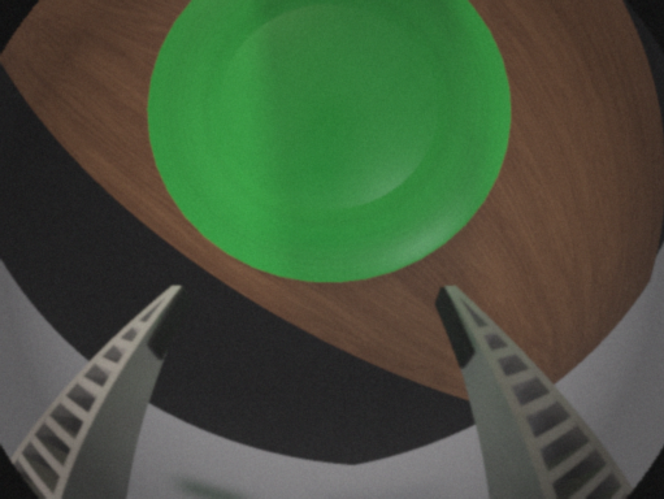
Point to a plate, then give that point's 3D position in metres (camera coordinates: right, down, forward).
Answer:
(329, 129), at (-0.001, -0.066, 0.121)

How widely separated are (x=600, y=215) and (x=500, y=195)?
0.179m

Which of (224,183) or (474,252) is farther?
(474,252)

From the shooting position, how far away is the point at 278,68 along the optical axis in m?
0.102

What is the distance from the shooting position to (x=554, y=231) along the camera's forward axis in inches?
6.10

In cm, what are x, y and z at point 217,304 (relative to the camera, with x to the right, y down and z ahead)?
(-66.3, 32.0, 125.6)

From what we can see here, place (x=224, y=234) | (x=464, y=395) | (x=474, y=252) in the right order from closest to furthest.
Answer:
(x=224, y=234)
(x=474, y=252)
(x=464, y=395)

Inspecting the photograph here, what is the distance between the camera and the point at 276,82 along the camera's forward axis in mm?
106

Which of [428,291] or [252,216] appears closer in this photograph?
[252,216]

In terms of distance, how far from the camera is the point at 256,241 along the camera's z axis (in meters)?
0.146

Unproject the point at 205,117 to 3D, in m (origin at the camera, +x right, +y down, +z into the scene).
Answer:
(-0.073, -0.077, 0.111)

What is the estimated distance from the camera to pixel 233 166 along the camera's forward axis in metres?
0.129

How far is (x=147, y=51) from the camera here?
0.086 m

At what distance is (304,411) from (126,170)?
2.507 metres

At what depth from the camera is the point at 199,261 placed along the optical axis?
0.169 m

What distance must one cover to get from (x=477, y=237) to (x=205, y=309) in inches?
57.96

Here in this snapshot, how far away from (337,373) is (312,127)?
5.817 feet

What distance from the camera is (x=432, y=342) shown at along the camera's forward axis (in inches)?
8.61
